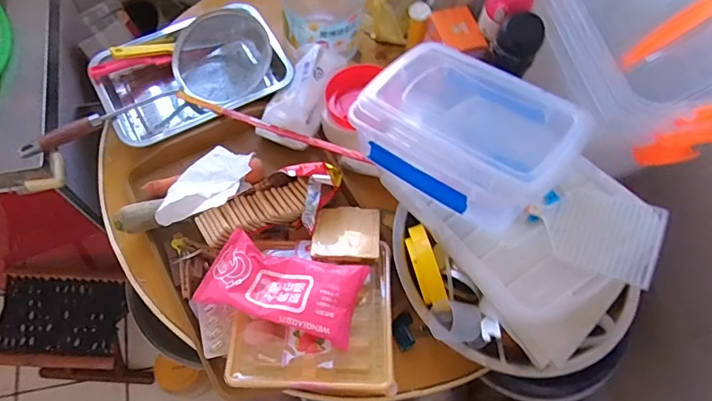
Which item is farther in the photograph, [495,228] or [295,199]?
[295,199]

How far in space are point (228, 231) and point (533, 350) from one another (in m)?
0.423

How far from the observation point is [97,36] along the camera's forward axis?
100.9cm

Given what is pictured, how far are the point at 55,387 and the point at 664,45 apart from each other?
1.643 meters

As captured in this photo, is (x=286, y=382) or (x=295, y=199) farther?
(x=295, y=199)

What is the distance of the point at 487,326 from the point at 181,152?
1.781 feet

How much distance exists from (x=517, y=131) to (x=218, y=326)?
48.8 centimetres

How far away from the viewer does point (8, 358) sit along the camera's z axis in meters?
1.008

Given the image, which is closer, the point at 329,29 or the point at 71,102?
the point at 329,29

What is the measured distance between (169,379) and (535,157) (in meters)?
1.027

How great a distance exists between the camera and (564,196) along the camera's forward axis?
2.042ft

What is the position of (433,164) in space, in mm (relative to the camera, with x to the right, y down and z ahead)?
(93, -43, 565)

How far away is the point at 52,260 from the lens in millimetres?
1297

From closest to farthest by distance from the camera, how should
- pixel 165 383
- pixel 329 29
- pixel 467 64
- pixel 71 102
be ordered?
pixel 467 64, pixel 329 29, pixel 71 102, pixel 165 383

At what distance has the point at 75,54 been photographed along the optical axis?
38.88 inches

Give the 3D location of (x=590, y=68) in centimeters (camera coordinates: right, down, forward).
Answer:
(30.2, -16.9, 62.0)

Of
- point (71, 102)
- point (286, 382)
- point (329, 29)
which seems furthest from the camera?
point (71, 102)

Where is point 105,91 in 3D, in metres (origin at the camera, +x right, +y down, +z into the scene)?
(-0.425, -0.183, 0.769)

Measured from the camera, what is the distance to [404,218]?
2.162ft

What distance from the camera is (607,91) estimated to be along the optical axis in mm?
603

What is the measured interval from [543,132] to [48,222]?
1329 millimetres

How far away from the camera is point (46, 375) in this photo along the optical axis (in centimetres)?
125.9

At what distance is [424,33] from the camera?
0.794m
